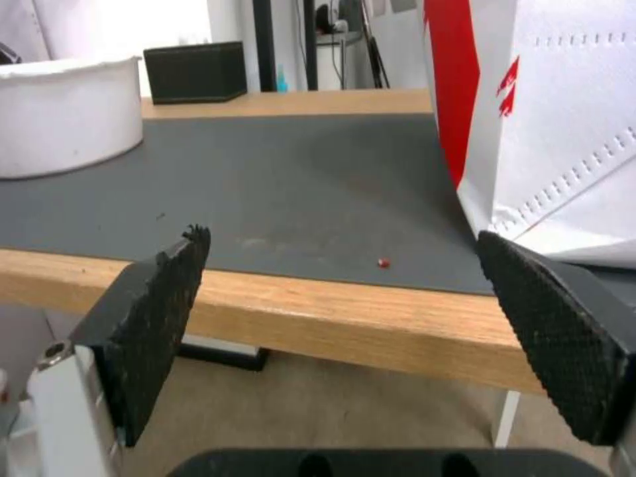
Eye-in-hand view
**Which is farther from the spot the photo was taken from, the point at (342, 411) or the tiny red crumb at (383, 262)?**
the point at (342, 411)

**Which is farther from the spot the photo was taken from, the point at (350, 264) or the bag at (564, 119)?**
the point at (350, 264)

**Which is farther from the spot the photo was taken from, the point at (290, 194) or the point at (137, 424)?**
the point at (290, 194)

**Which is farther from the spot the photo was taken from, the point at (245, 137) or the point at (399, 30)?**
the point at (399, 30)

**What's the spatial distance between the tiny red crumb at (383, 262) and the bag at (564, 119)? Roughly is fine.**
129 millimetres

